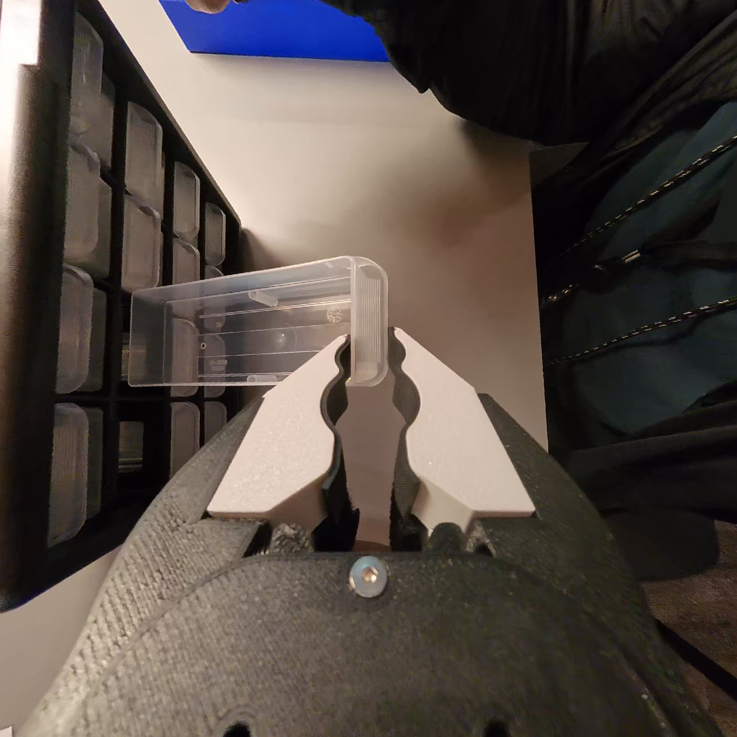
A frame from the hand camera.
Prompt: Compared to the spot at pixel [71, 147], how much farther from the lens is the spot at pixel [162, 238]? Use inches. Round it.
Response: 3

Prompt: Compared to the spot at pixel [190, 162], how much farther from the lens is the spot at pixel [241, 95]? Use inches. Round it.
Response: 5

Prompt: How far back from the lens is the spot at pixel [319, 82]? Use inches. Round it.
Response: 14

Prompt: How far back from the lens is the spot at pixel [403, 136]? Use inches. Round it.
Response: 14

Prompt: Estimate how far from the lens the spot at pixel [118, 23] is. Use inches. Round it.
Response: 14

